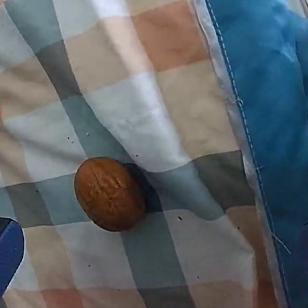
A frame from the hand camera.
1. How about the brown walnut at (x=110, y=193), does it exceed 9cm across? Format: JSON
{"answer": false}
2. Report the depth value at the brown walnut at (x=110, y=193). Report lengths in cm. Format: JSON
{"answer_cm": 15.9}
